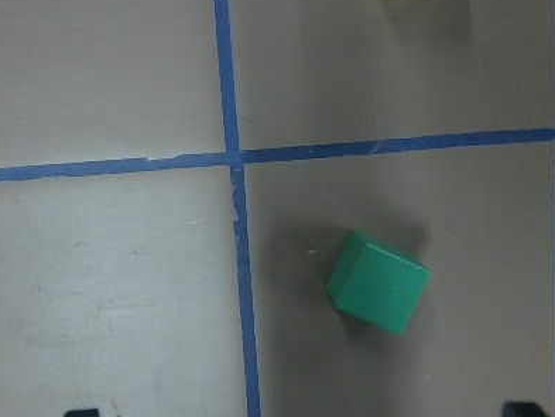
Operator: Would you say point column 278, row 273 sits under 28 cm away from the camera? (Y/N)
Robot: N.
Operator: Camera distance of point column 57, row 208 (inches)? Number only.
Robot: 18.4
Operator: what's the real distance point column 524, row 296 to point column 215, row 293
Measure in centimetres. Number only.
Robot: 23.4
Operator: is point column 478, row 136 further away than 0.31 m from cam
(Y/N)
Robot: Y.
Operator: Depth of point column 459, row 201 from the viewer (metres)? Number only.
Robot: 0.491
